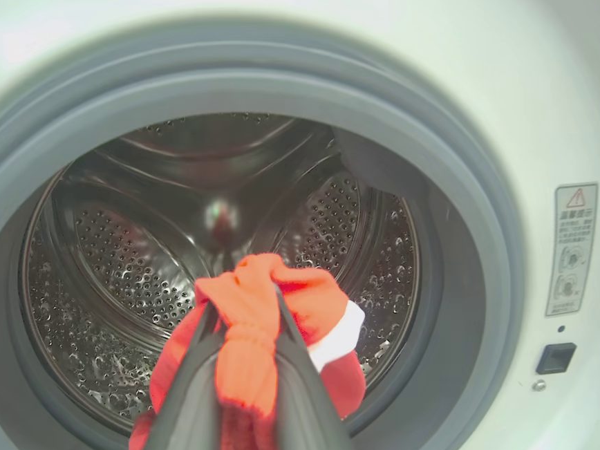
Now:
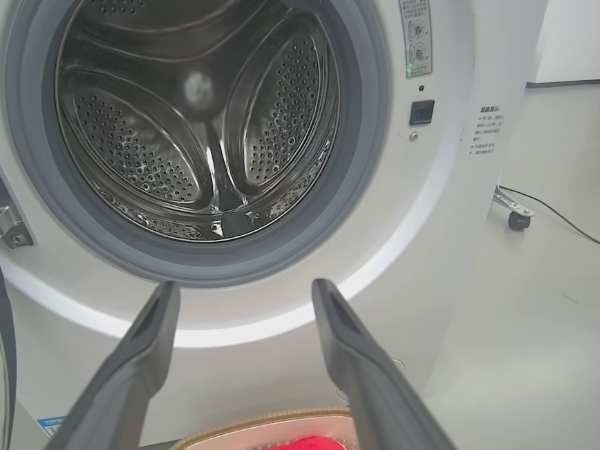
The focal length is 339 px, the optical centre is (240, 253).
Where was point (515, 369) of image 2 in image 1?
out of view
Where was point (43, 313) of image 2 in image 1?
out of view
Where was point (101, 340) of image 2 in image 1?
out of view
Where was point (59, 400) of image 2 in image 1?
out of view
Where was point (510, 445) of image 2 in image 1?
out of view
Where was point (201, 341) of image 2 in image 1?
out of view
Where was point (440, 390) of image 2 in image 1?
out of view
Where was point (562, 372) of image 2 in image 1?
out of view
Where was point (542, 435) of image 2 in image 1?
out of view
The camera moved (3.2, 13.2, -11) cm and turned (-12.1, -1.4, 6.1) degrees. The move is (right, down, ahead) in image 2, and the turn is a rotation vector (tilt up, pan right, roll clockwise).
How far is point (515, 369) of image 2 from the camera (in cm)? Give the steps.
Same point in image 1: out of view, so can't triangulate
Depth by eye ~ 68.7 cm
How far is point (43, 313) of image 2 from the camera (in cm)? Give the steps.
Same point in image 1: out of view, so can't triangulate
Depth by eye ~ 36.8 cm
